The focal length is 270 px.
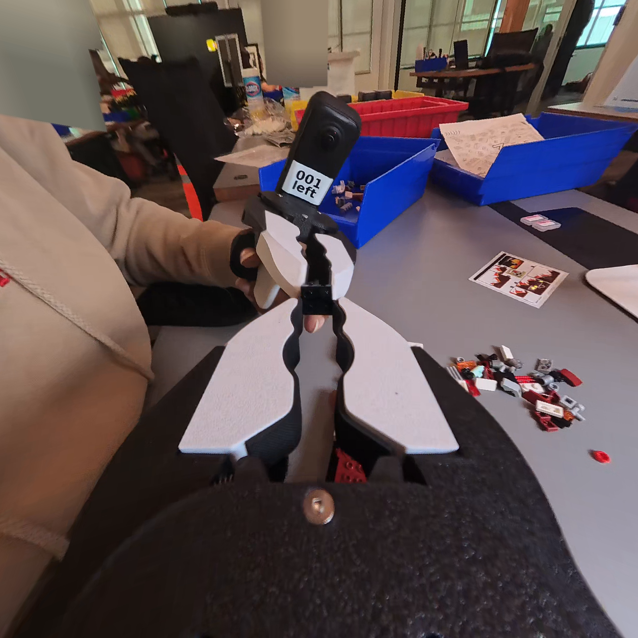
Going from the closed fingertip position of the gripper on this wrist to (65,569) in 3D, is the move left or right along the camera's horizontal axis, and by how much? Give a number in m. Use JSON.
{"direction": "left", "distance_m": 0.042}

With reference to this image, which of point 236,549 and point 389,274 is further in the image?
point 389,274

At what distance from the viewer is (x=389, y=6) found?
490.1 centimetres

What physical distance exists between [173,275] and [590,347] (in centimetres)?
47.7

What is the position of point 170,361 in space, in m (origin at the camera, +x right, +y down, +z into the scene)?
(-0.162, 0.046, 0.292)

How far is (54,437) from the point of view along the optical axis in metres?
0.17

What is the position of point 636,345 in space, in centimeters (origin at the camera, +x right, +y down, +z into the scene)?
(31.0, 2.5, 26.1)

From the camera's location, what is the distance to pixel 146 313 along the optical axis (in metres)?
0.34

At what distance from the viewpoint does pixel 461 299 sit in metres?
0.33

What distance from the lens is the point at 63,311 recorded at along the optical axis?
19.5 cm

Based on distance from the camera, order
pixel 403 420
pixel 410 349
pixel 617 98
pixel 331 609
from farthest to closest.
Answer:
1. pixel 617 98
2. pixel 410 349
3. pixel 403 420
4. pixel 331 609

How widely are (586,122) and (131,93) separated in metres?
5.02

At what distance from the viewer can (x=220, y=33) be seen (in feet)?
14.39

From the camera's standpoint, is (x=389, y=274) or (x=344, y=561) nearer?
(x=344, y=561)

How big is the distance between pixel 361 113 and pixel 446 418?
1.01 meters

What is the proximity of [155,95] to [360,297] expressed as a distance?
1.06 meters

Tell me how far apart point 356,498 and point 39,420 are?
0.22m

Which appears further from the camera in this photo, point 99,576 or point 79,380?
point 79,380

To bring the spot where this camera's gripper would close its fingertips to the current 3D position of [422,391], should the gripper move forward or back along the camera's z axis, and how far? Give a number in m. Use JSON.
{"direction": "back", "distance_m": 0.067}

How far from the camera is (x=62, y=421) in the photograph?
0.593 ft

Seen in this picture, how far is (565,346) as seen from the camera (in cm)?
26.6

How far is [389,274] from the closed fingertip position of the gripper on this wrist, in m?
0.26

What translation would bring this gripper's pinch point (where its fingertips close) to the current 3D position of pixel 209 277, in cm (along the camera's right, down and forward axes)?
(-13.5, -4.2, 18.7)

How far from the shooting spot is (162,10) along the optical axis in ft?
14.62

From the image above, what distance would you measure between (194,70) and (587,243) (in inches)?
56.16

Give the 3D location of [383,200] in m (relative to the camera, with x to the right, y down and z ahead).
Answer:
(0.101, -0.186, 0.420)

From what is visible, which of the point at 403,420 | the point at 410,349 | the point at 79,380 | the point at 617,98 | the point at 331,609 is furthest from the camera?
the point at 617,98
